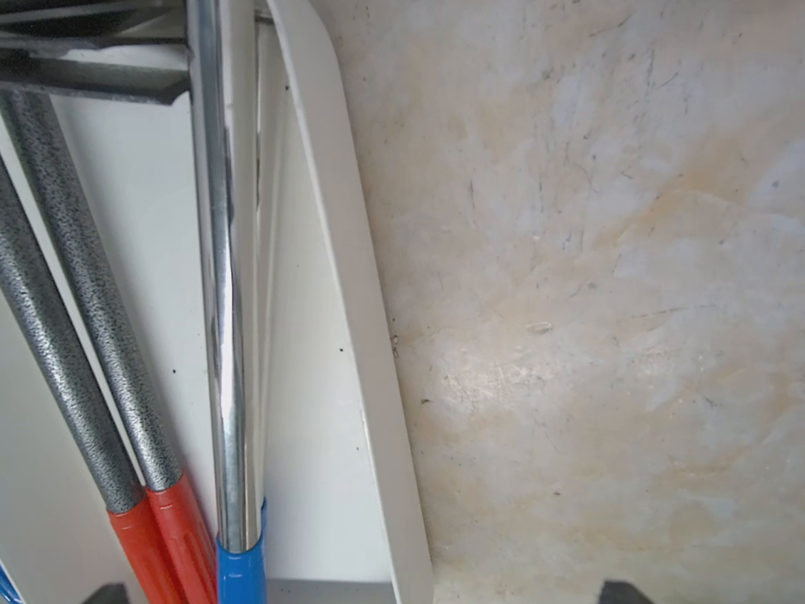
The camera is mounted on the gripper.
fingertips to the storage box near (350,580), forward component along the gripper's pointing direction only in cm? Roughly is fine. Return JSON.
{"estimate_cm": 16}
